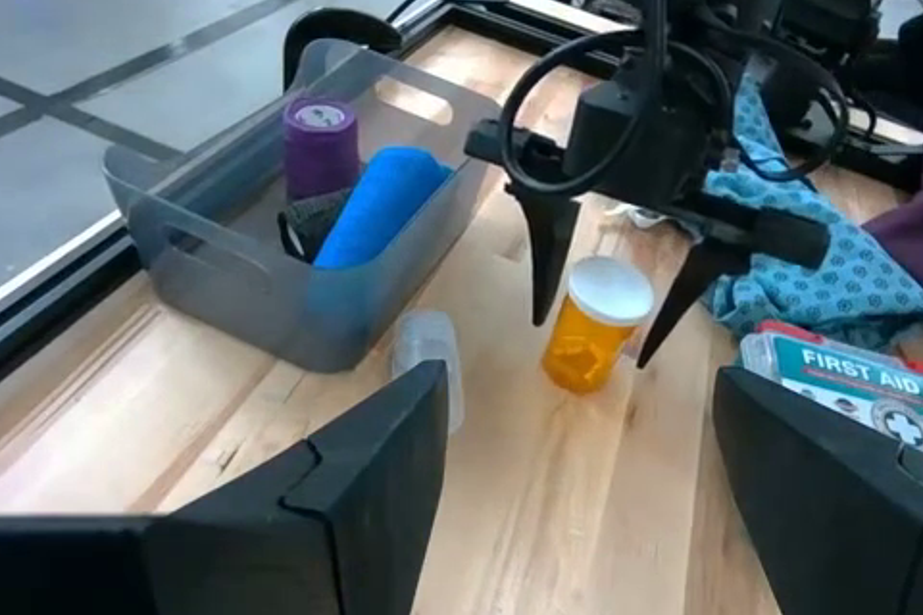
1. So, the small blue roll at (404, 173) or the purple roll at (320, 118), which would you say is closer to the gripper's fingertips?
the small blue roll
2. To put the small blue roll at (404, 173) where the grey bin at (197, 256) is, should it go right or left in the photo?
left
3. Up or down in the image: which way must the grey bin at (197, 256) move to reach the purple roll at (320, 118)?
up
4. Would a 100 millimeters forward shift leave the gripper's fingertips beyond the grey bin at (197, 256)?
no
